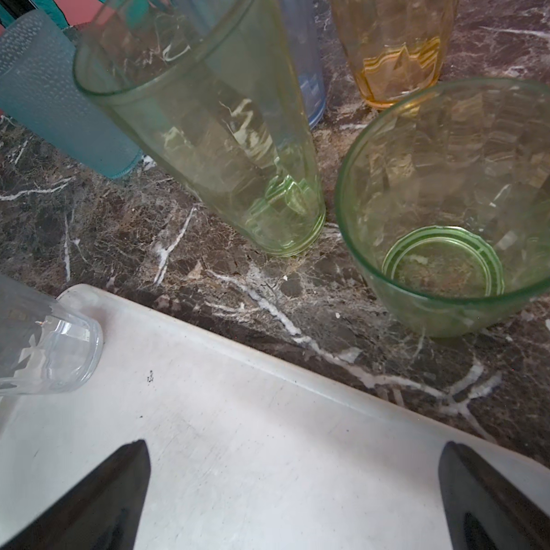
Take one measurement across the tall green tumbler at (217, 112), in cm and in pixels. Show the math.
Actual span: about 6.8 cm
Opposite edges: (165, 168), (285, 41)
Apparent span = sqrt((285 - 165)^2 + (168 - 41)^2) = 175 px
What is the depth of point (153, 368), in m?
0.227
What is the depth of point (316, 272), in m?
0.213
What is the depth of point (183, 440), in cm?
20.0
